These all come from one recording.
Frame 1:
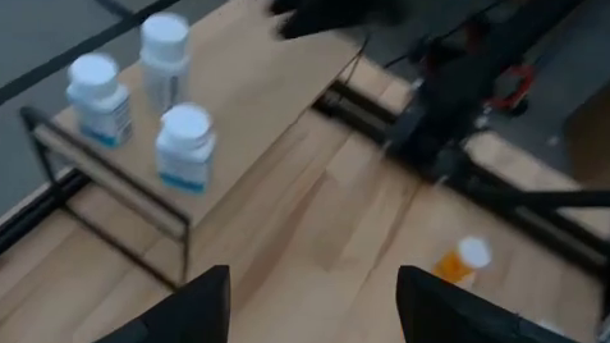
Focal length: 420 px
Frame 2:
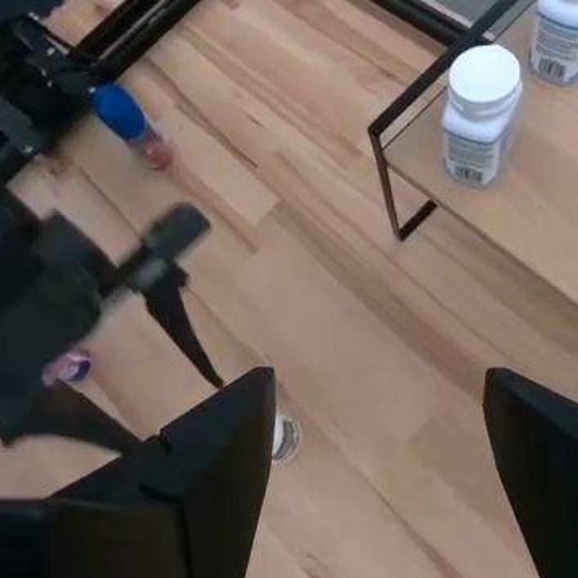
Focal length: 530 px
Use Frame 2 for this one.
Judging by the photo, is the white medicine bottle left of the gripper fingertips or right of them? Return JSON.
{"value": "right"}
